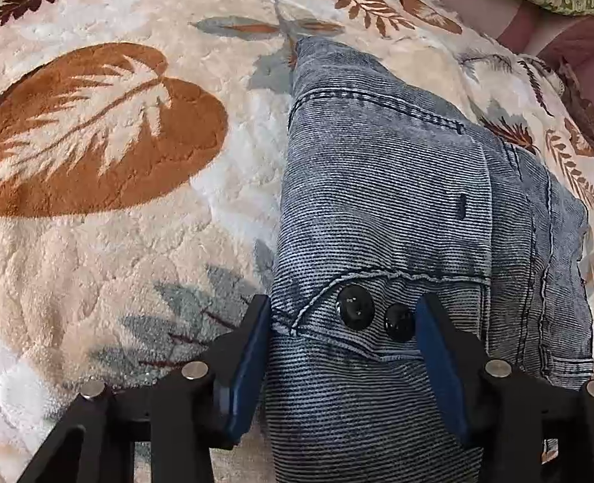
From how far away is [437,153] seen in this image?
0.137 m

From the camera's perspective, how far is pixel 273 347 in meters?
0.111

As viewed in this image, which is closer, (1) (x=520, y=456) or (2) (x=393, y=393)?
(1) (x=520, y=456)

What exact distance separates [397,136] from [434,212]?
0.036 meters

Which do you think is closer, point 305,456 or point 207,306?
point 305,456

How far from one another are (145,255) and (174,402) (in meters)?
0.069

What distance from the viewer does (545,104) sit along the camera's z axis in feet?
1.590

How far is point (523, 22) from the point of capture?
0.552 m

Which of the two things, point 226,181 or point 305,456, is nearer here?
point 305,456

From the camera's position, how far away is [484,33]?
572 millimetres

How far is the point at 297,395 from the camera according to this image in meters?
0.103

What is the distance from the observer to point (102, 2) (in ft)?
0.586

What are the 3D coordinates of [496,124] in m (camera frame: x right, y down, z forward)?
(0.219, -0.127, 0.331)

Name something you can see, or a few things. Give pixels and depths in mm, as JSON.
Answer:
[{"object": "leaf-patterned fleece blanket", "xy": [55, 138], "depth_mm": 125}]

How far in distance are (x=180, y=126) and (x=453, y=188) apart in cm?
12.7

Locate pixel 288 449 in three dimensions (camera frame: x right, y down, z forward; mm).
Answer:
(-4, 66, 99)

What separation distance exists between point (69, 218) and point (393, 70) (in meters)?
0.280

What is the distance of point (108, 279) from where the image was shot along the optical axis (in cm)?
11.5
